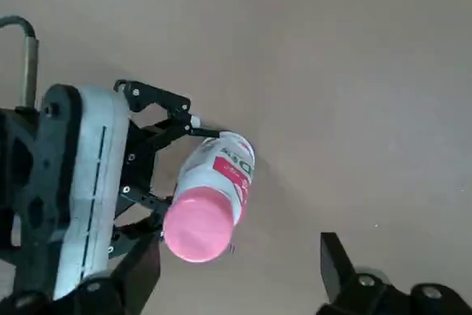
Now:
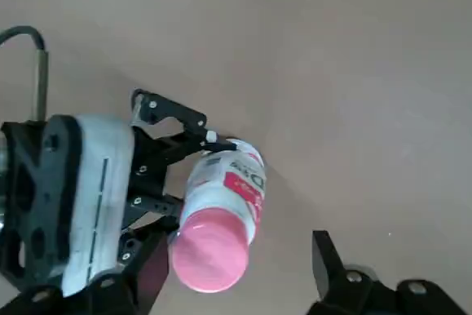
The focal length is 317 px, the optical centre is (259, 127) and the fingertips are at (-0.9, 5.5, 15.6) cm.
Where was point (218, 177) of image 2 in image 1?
[208, 161]
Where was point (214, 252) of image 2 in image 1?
[202, 224]
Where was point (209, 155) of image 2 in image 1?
[201, 147]
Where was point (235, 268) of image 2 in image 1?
[220, 239]
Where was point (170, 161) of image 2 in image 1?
[158, 147]
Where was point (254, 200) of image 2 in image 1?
[241, 183]
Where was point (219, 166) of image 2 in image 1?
[210, 152]
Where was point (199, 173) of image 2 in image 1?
[190, 161]
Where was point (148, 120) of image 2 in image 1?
[133, 107]
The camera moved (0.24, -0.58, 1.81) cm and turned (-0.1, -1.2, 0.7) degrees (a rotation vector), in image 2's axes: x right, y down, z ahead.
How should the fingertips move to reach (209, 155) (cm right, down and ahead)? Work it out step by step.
Same point in image 1: (201, 147)
Lens distortion: small
With the camera's turn undone = (201, 147) rotated by (0.1, 1.2, -0.7) degrees = (208, 147)
Parallax in y = 147 - 155 = -8 px, too small to triangulate
Estimated depth ≈ 25.8 cm
Right of the camera = (x - centre x) * depth / focal length = (209 - 259) * 25.8 / 317 = -4.1 cm
Down from the camera = (y - centre y) * depth / focal length = (155 - 127) * 25.8 / 317 = 2.3 cm
From the fingertips = (right, down, depth) - fingertips = (-4.1, 2.3, 25.8) - (-0.9, 5.5, 15.6) = (-3.2, -3.2, 10.2) cm
Between the fingers? no
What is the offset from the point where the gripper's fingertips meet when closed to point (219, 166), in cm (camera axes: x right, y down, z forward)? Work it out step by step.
Same point in image 1: (210, 152)
Lens distortion: small, but the parallax is too slight for a reliable depth
Estimated depth ≈ 21.8 cm
Right of the camera = (x - centre x) * depth / focal length = (219 - 259) * 21.8 / 317 = -2.8 cm
Down from the camera = (y - centre y) * depth / focal length = (166 - 127) * 21.8 / 317 = 2.7 cm
From the fingertips = (right, down, depth) - fingertips = (-2.8, 2.7, 21.8) - (-0.9, 5.5, 15.6) = (-1.9, -2.8, 6.2) cm
Between the fingers? no
